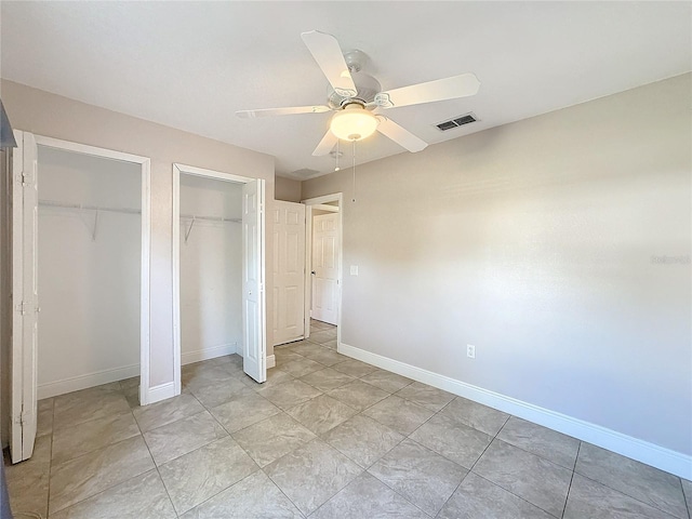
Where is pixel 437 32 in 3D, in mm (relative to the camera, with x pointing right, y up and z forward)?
(485, 1202, 1526)

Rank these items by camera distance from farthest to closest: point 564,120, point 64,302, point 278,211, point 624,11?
point 278,211 > point 64,302 > point 564,120 > point 624,11

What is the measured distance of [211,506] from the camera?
62.4 inches

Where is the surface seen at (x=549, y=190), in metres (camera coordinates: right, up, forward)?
(1.66, 0.56, 2.35)

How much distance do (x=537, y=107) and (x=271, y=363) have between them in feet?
12.0

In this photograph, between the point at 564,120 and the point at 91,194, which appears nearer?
the point at 564,120

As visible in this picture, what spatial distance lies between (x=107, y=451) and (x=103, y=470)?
0.21 metres

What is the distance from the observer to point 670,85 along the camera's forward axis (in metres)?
1.88

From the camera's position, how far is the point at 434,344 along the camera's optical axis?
309 cm

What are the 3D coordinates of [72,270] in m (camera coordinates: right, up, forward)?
(-2.71, -0.11, 2.86)

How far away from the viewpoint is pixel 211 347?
3.79 meters

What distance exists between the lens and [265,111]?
5.24ft

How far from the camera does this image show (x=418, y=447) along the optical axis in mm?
2105

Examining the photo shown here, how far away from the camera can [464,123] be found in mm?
2547

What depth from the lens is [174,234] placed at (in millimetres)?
2746

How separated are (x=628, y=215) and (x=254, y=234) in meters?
3.18

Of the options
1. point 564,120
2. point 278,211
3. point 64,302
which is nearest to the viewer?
point 564,120

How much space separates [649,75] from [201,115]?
3.24 meters

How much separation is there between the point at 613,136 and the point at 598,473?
231 centimetres

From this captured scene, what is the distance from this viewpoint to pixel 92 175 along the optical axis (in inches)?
114

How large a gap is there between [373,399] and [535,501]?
1.40 meters

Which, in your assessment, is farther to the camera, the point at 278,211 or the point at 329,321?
the point at 329,321

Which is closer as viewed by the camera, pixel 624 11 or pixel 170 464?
pixel 624 11
